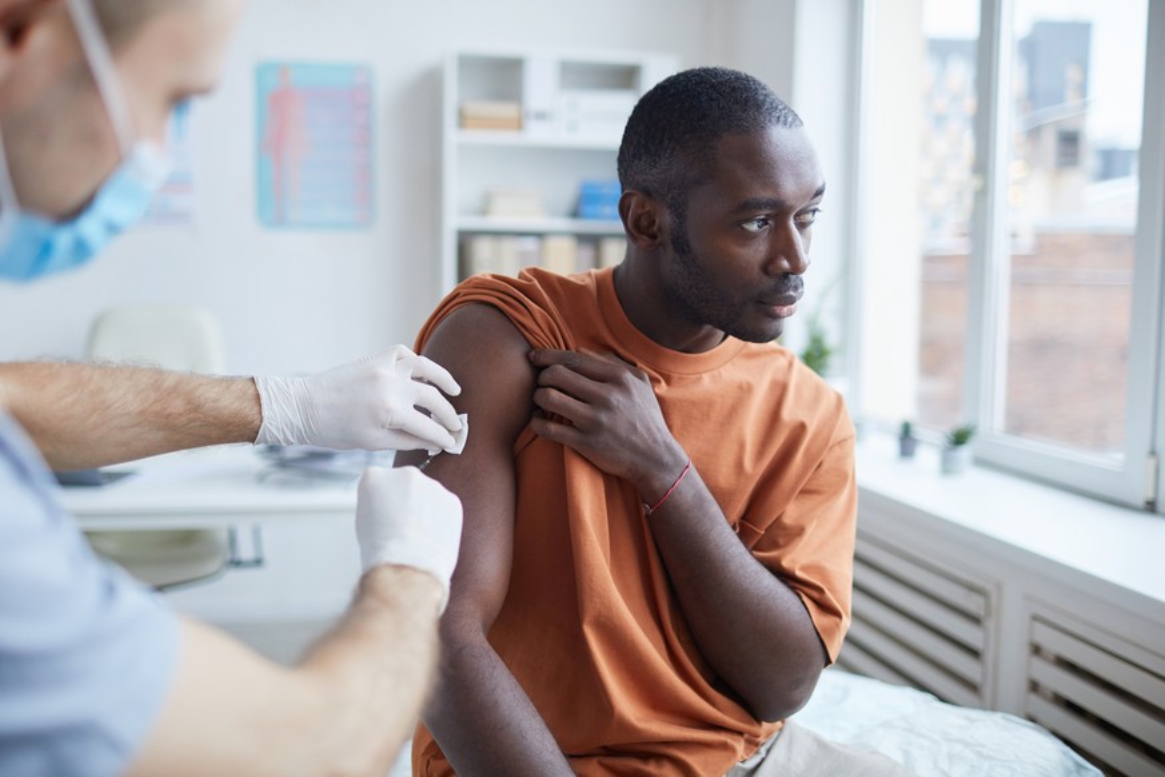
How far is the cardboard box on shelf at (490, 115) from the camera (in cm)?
360.9
